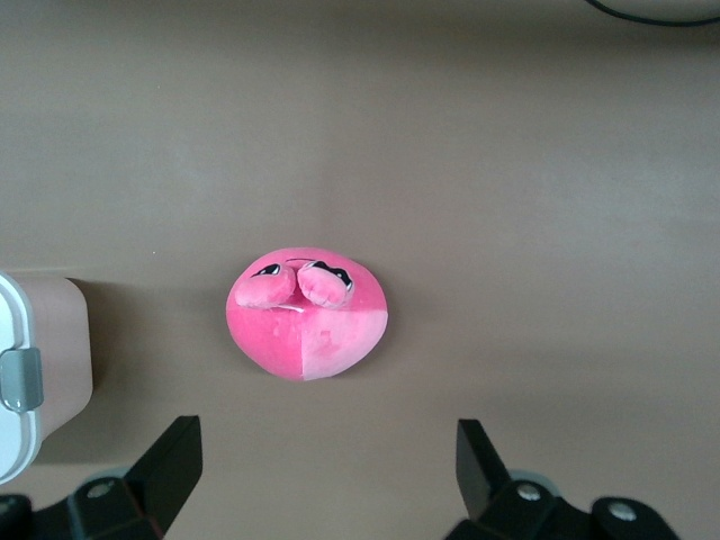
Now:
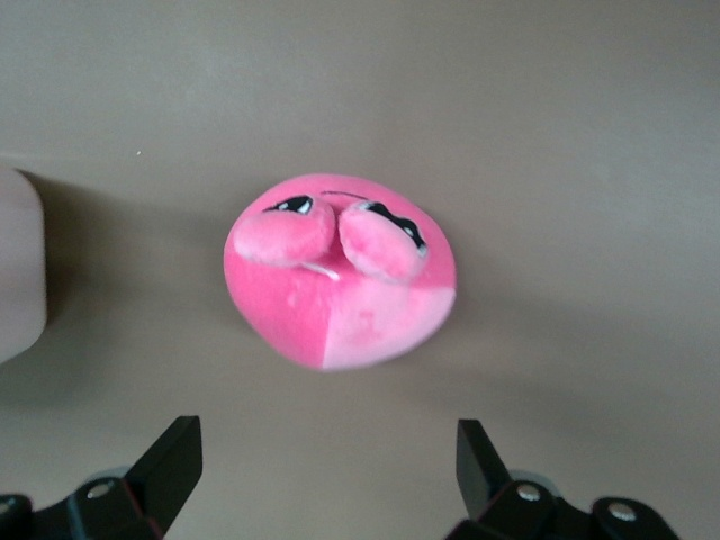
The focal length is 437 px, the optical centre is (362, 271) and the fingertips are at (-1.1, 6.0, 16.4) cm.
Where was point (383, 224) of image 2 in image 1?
[322, 273]
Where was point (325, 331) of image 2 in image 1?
[300, 348]
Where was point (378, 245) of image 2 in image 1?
[321, 285]
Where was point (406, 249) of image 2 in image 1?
[338, 285]
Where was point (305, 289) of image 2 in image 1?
[283, 323]
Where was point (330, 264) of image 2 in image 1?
[296, 303]
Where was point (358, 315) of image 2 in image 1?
[320, 334]
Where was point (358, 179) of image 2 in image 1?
[311, 248]
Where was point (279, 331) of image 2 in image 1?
[270, 355]
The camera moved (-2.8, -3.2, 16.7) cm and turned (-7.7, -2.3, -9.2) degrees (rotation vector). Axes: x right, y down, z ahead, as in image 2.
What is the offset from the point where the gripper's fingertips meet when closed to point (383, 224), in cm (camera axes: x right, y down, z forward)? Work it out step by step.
Match in image 1: (322, 273)
Lens distortion: small
With the camera's turn undone = (322, 273) rotated by (7.7, 2.3, 9.2) degrees = (344, 209)
Shift in x = 344 - 383 = -39 px
Pixels from centre = 344 - 362 = -18 px
Depth = (focal length · move right - pixels from centre · move ahead) / shift = (437 · (-2.8) - (-18) · 16.7) / (-39) = (-1223.6 - (-300.6)) / (-39) = -923 / (-39) = 23.7 cm
Right of the camera = (x - centre x) · depth / focal length = (383 - 362) · 23.7 / 437 = 1.1 cm
Down from the camera = (y - centre y) · depth / focal length = (224 - 271) · 23.7 / 437 = -2.5 cm
From the fingertips = (right, down, depth) - fingertips = (1.1, -2.5, 23.7) - (-1.1, 6.0, 16.4) = (2.2, -8.5, 7.3) cm
Is that point where the fingertips would close? no
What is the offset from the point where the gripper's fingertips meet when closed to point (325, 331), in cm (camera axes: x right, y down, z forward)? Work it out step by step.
Match in image 1: (300, 348)
Lens distortion: small
With the camera's turn undone = (300, 348) rotated by (7.7, 2.3, 9.2) degrees = (312, 279)
Shift in y = 279 - 331 = -52 px
Pixels from centre = 279 - 271 = 8 px
Depth = (focal length · move down - pixels from centre · move ahead) / shift = (437 · (-3.2) - 8 · 16.7) / (-52) = (-1398.4 - 133.6) / (-52) = -1532 / (-52) = 29.5 cm
Right of the camera = (x - centre x) · depth / focal length = (325 - 362) · 29.5 / 437 = -2.5 cm
Down from the camera = (y - centre y) · depth / focal length = (331 - 271) · 29.5 / 437 = 4.1 cm
From the fingertips = (right, down, depth) - fingertips = (-2.5, 4.1, 29.5) - (-1.1, 6.0, 16.4) = (-1.4, -1.9, 13.1) cm
Is that point where the fingertips would close? no
